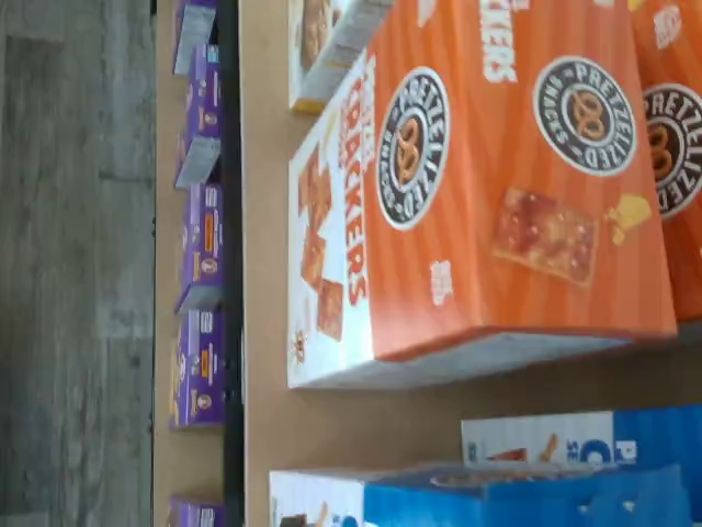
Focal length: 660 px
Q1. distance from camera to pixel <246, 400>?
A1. Maybe 36.3 cm.

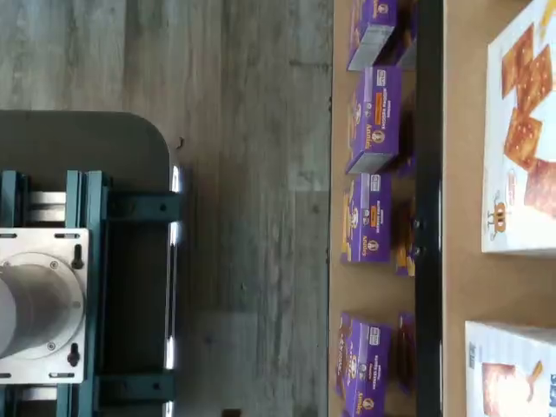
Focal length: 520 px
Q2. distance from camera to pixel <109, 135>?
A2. Maybe 72.3 cm.

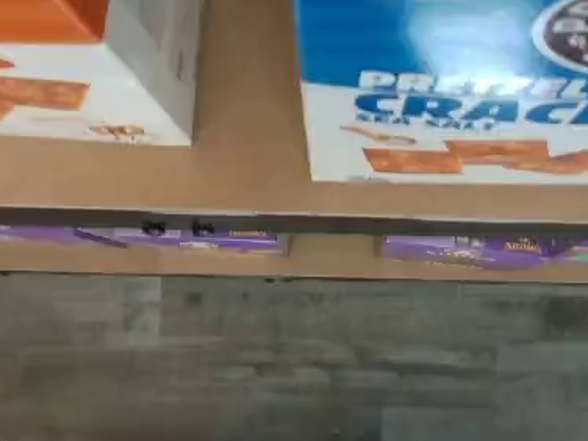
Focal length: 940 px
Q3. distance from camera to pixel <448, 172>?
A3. Maybe 30.4 cm.

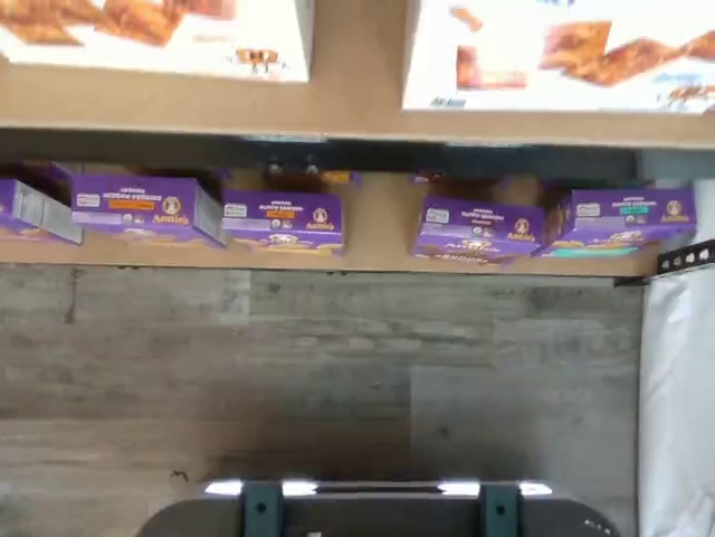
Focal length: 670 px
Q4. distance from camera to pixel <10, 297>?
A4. Maybe 102.0 cm.

